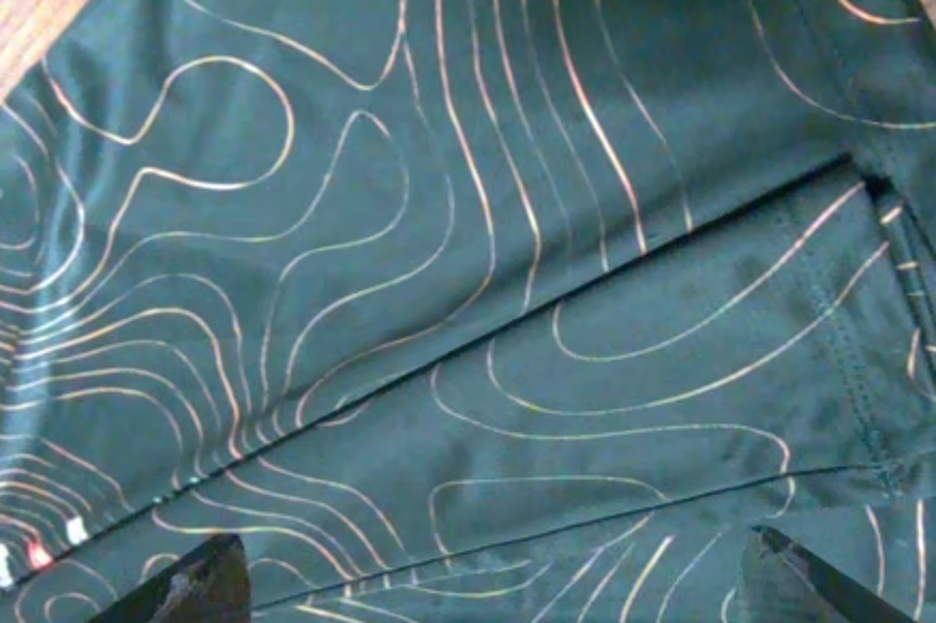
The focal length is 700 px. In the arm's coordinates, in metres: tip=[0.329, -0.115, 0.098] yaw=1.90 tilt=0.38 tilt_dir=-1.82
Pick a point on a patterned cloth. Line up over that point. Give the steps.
Patterned cloth: pixel (474, 270)
Spot straight below the gripper: (612, 375)
Offset right in the image ≈ -0.041 m
Offset up in the image ≈ 0.027 m
Image right, in the arm's axes = (cos(yaw), sin(yaw)) = (cos(1.90), sin(1.90)) = (-0.323, 0.946)
Image up, in the arm's axes = (-sin(yaw), cos(yaw)) = (-0.946, -0.323)
Move = offset right * image right + offset up * image up = -0.041 * (-0.323, 0.946) + 0.027 * (-0.946, -0.323) = (-0.012, -0.048) m
Target = tip + move = (0.329, -0.115) + (-0.012, -0.048) = (0.317, -0.163) m
Length of the move = sqrt((-0.012)^2 + (-0.048)^2) = 0.049 m
Already lined up (within 0.02 m)? 0.049 >= 0.02, so no
